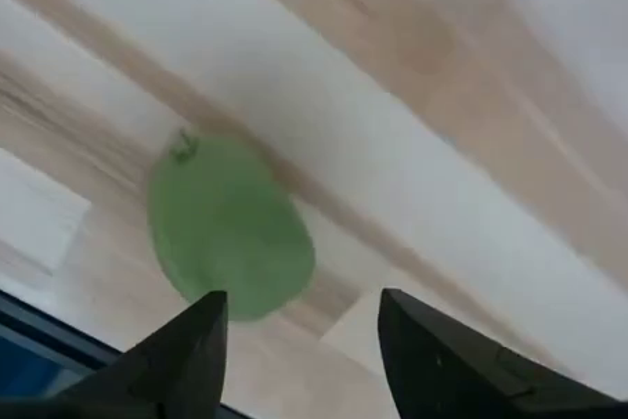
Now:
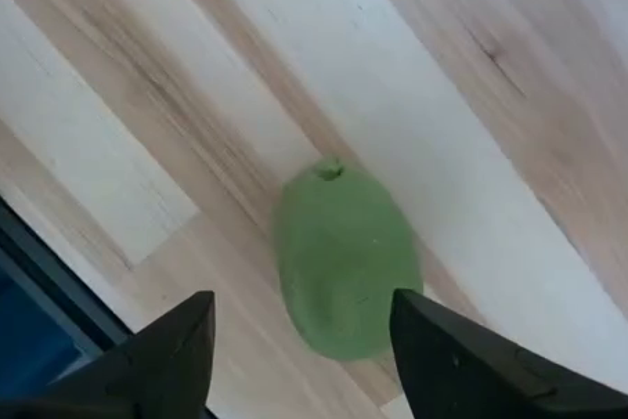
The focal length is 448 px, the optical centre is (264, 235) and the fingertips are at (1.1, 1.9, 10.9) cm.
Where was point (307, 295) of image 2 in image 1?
[192, 270]
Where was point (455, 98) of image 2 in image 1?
[305, 30]
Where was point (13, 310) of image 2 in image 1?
out of view
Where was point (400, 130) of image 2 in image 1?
[256, 75]
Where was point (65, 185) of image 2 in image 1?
out of view
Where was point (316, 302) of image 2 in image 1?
[200, 274]
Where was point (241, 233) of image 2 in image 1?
[139, 214]
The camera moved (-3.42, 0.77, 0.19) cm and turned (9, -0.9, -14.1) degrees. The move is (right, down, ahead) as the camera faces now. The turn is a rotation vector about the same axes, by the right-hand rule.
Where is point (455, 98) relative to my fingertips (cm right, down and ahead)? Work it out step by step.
Match in image 1: (305, 30)
Lens distortion: small
Without the rotation = (305, 30) rotated by (-9, 0.9, 14.1) degrees = (348, 125)
Disparity in x = 348 - 455 = -107 px
Pixels from centre = 348 - 264 = 84 px
Depth = (focal length × move right - pixels from centre × move ahead) / disparity = (448 × (-3.42) - 84 × 0.19) / (-107) = (-1532.16 - 15.96) / (-107) = -1548.12 / (-107) = 14.5 cm
Right of the camera = (x - centre x) × depth / focal length = (455 - 264) × 14.5 / 448 = 6.2 cm
Down from the camera = (y - centre y) × depth / focal length = (98 - 235) × 14.5 / 448 = -4.4 cm
From the fingertips = (right, down, depth) - fingertips = (6.2, -4.4, 14.5) - (1.1, 1.9, 10.9) = (5.1, -6.3, 3.6) cm
Between the fingers? no
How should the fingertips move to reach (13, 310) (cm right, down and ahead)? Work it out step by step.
Match in image 1: out of view, so can't triangulate
Depth by eye ≈ 17.6 cm
Right of the camera = (x - centre x) × depth / focal length = (13 - 264) × 17.6 / 448 = -9.9 cm
Down from the camera = (y - centre y) × depth / focal length = (310 - 235) × 17.6 / 448 = 2.9 cm
From the fingertips = (right, down, depth) - fingertips = (-9.9, 2.9, 17.6) - (1.1, 1.9, 10.9) = (-11.0, 1.0, 6.7) cm
Between the fingers? no
